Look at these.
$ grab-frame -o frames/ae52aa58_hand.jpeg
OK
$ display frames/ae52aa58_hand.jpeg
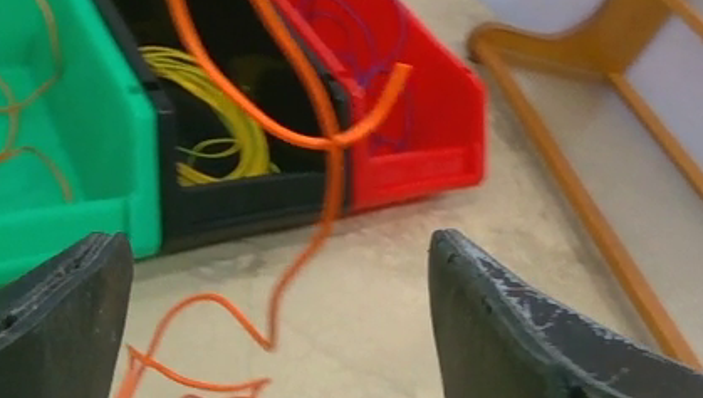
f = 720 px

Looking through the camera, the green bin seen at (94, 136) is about 0.355 meters away.
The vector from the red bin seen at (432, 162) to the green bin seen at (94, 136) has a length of 0.210 meters.
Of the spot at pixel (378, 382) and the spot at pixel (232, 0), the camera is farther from the spot at pixel (232, 0).
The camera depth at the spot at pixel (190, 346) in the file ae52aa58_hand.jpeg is 0.345 meters.
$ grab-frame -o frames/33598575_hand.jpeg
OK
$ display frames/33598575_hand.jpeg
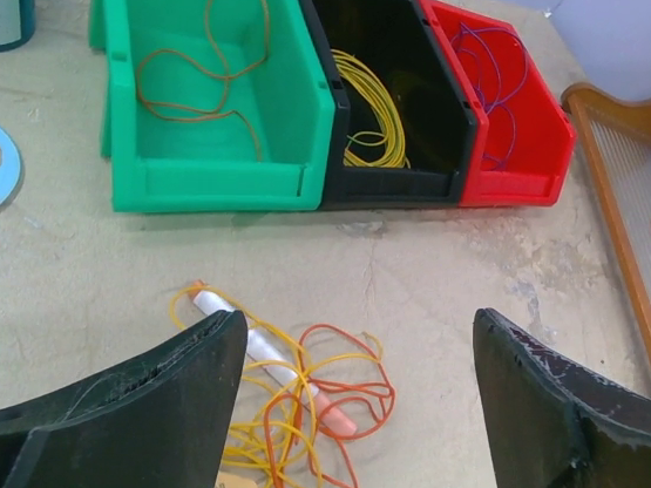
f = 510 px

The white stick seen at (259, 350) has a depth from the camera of 0.289 meters.
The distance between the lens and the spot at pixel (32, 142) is 0.304 meters.
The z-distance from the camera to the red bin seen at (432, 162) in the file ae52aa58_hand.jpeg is 0.464 meters.
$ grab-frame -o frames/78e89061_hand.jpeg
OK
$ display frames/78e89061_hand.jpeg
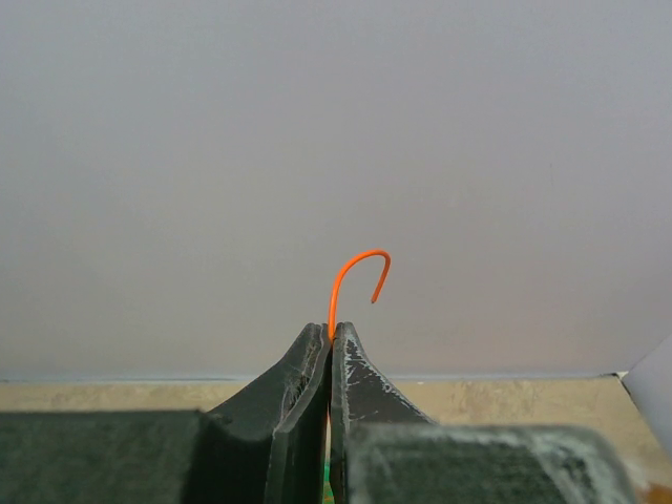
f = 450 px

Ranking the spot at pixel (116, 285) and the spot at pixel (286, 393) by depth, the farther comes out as the spot at pixel (116, 285).
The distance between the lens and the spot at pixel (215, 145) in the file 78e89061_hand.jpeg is 0.435 meters.
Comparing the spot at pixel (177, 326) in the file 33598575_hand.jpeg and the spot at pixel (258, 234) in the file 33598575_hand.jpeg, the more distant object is the spot at pixel (258, 234) in the file 33598575_hand.jpeg.
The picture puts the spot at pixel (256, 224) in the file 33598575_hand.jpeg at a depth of 0.337 meters.
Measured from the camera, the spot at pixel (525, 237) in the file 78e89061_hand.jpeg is 0.557 meters away.
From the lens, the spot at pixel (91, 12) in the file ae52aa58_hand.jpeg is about 0.361 meters away.
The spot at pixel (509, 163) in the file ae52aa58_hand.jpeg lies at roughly 0.580 meters from the camera.
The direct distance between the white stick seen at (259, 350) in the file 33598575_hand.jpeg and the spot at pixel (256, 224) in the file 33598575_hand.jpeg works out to 0.087 meters.
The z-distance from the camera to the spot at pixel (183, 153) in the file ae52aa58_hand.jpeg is 0.424 meters.
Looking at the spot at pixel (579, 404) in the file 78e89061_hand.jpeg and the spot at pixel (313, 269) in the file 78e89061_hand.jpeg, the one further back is the spot at pixel (579, 404) in the file 78e89061_hand.jpeg.
